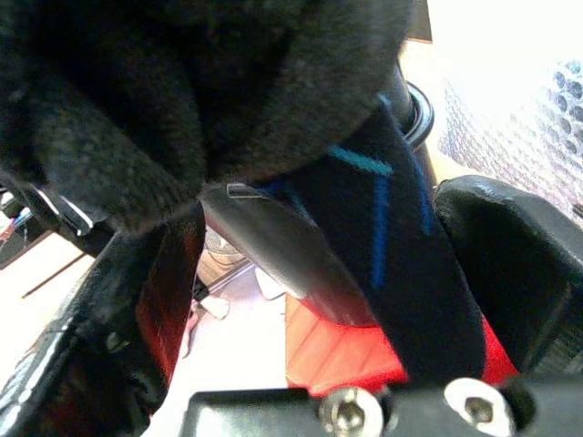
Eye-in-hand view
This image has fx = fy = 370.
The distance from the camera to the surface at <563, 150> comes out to 0.17 m.
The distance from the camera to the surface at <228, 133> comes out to 0.06 m.
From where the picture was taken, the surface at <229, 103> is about 0.06 m away.
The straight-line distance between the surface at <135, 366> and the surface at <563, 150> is 0.19 m.
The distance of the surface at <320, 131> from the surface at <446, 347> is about 0.06 m.
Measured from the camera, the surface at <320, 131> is 0.06 m away.
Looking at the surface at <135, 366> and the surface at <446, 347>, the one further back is the surface at <446, 347>.
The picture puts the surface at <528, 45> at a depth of 0.16 m.
